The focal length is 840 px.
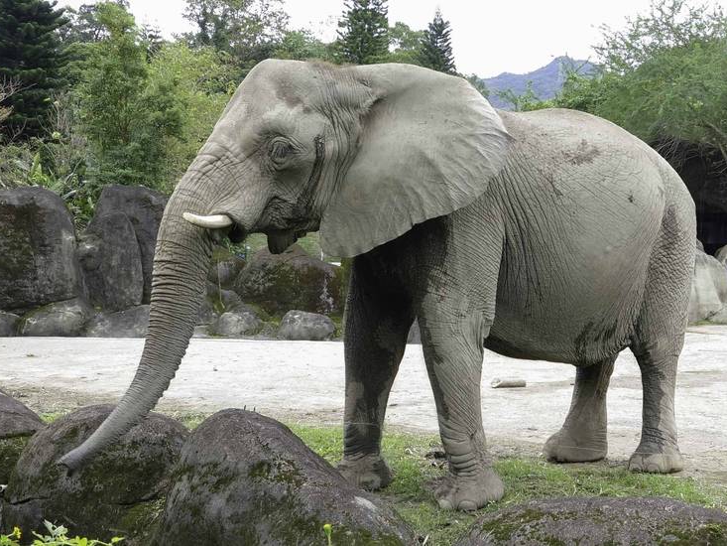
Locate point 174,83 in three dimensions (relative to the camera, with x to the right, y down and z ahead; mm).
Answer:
(-5513, -5500, 24650)

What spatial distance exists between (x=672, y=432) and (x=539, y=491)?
1167mm

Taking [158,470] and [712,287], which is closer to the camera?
[158,470]

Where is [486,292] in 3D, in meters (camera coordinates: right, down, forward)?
(0.62, 0.10, 4.26)

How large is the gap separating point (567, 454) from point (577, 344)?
3.50 feet

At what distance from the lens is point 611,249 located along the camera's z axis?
15.3 ft

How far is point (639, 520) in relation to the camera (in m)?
2.52

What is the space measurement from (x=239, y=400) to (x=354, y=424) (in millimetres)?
4182

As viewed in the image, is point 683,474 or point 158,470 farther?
point 683,474

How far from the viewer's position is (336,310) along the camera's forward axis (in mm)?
19195

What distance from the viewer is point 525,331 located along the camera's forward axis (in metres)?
4.73

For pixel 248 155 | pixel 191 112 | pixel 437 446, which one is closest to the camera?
pixel 248 155

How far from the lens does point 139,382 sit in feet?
11.7

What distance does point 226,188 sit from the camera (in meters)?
3.83

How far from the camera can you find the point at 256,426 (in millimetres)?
3454

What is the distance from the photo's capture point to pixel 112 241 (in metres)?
18.8

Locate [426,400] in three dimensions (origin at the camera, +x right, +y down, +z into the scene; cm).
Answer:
(67, 135, 892)

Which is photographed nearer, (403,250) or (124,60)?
(403,250)

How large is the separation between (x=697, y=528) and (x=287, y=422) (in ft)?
17.1

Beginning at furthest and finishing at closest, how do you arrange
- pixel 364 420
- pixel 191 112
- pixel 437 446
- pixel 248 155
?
pixel 191 112, pixel 437 446, pixel 364 420, pixel 248 155

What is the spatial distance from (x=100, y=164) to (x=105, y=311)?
689 centimetres

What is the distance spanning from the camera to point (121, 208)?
19.3m

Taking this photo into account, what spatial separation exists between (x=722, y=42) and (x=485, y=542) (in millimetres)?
28943
